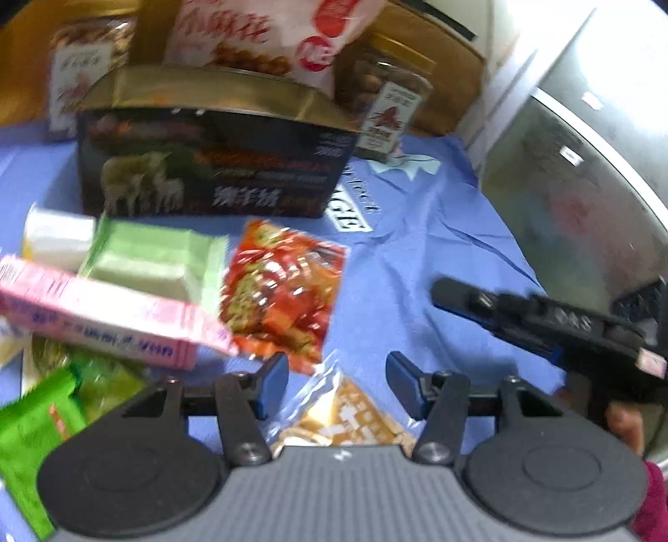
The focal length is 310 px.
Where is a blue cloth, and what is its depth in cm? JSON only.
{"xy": [417, 271], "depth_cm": 25.2}
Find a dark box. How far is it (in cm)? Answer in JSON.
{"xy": [208, 166], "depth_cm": 18.0}
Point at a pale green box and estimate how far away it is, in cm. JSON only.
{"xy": [154, 259], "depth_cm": 14.1}
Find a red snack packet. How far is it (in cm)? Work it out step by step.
Position in the image: (284, 292)
Edges: (224, 277), (331, 313)
Size in the image = sqrt((331 - 224)^2 + (313 - 277)^2) = 113 px
Real size: about 6.7 cm
Depth = focal length * real size / size in the image = 310 * 6.7 / 113 = 18.4 cm
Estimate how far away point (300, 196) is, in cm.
23.4
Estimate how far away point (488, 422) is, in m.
0.190
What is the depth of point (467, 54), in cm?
38.7
